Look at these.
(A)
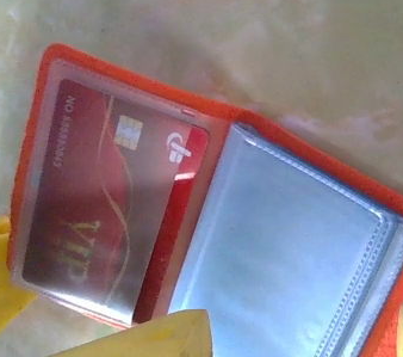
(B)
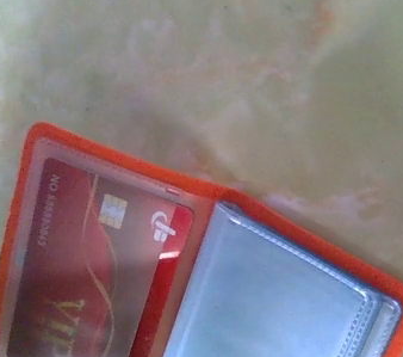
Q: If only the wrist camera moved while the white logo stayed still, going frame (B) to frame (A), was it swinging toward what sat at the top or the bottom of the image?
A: The bottom.
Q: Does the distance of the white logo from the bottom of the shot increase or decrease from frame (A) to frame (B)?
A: Decrease.
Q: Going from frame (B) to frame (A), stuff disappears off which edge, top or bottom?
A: Top.
